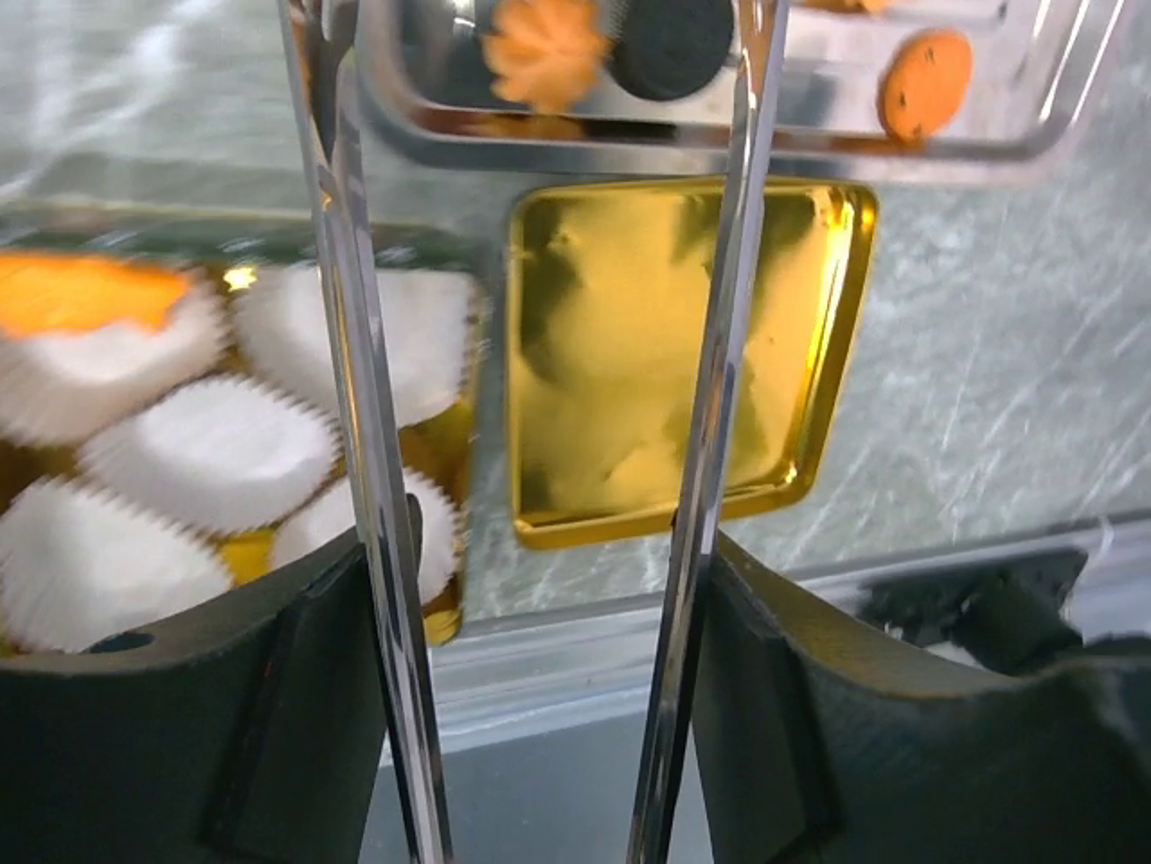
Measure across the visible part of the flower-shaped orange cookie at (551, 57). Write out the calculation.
Physical span ≈ 4.3 cm
Edge pixels: (484, 57), (603, 57)
Span in the image = 603 - 484 = 119 px
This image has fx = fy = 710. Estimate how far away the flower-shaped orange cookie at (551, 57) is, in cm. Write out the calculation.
Distance = focal length * physical span / span in the image = 710 * 4.3 / 119 = 25.7 cm
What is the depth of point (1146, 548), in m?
0.582
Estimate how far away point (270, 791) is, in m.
0.079
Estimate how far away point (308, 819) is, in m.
0.091
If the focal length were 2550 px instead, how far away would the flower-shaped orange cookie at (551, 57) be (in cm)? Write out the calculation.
Distance = focal length * physical span / span in the image = 2550 * 4.3 / 119 = 92.1 cm
